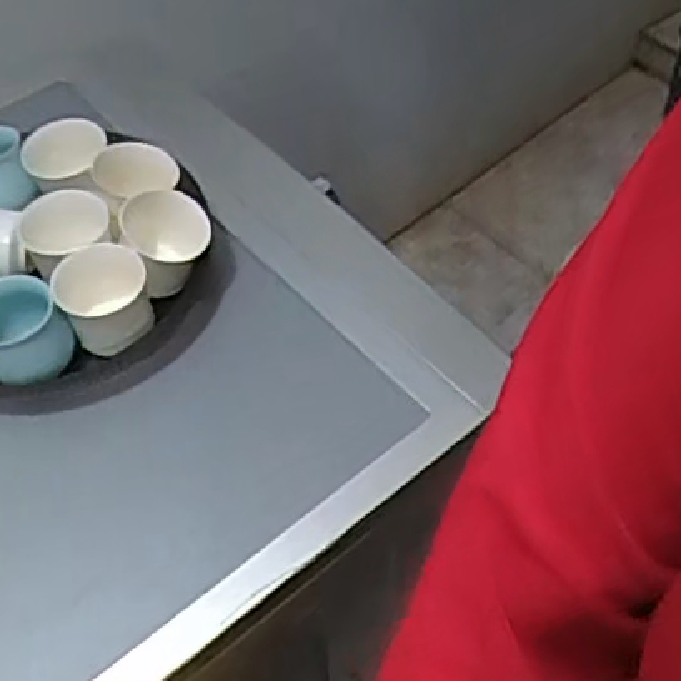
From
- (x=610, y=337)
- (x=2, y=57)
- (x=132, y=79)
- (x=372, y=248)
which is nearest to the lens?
(x=610, y=337)

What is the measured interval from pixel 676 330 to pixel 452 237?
1895 mm

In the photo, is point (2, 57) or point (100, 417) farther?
point (2, 57)

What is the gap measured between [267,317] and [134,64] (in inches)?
22.19

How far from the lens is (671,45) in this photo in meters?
2.389

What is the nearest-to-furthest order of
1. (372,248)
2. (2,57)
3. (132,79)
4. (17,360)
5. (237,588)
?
(237,588) < (17,360) < (372,248) < (2,57) < (132,79)

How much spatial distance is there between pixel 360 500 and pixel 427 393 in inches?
3.80

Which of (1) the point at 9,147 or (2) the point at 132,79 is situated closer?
(1) the point at 9,147

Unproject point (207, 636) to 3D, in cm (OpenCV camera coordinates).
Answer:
(-8.6, 19.0, 60.0)

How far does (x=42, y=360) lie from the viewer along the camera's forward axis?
2.301 ft

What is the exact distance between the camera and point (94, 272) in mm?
722

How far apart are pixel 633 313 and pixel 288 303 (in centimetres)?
50.0

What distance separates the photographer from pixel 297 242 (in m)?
0.775

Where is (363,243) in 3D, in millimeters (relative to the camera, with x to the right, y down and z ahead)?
(20, -81, 785)

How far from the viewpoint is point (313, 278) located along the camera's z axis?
753mm

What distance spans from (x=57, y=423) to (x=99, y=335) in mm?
81

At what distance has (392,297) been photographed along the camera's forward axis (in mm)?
749

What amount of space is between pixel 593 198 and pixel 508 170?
0.709 feet

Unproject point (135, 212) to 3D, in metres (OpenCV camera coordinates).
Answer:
(-0.161, -0.101, 0.729)

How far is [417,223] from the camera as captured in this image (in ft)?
6.942

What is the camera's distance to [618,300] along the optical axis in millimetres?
270

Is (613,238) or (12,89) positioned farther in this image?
(12,89)

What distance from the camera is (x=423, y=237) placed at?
210.8 cm
